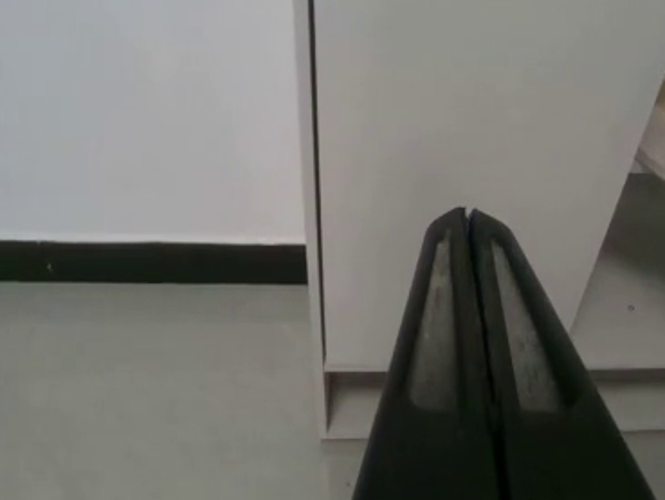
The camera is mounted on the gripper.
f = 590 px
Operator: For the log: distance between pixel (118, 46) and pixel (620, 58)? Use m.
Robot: ~0.457 m
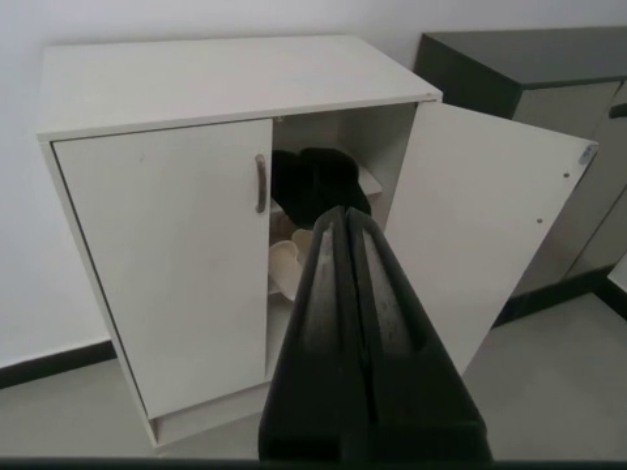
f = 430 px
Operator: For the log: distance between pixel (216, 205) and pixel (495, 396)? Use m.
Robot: ~0.812 m
